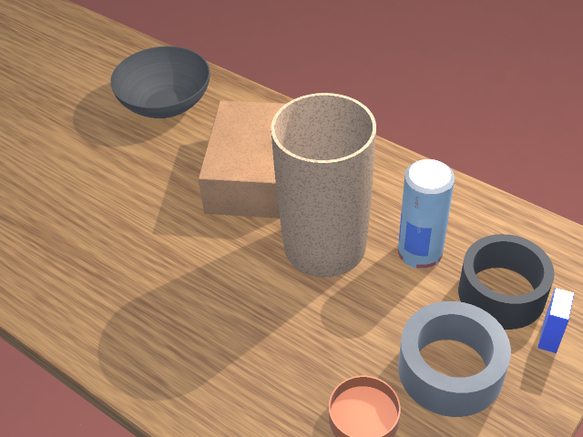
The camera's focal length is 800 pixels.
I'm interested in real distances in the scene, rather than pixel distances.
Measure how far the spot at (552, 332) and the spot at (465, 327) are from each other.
8.8 cm
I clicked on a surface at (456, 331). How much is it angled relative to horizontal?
90°
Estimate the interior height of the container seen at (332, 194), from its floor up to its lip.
18.7 cm
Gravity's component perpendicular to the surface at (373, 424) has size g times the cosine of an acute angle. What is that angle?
0°
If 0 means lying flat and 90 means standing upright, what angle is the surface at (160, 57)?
64°
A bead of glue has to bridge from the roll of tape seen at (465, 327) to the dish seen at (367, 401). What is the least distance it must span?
1.9 cm
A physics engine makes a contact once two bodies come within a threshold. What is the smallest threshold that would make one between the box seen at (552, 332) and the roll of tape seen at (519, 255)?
0.7 cm
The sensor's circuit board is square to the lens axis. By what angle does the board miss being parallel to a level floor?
42°
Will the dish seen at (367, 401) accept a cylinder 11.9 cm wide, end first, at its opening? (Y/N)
N
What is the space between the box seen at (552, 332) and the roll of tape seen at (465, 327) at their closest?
4.4 cm
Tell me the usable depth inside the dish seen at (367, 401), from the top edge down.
1.9 cm
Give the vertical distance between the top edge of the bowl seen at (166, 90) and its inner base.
4.9 cm
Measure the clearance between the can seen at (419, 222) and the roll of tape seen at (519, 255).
3.1 cm
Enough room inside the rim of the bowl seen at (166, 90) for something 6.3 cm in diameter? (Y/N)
Y
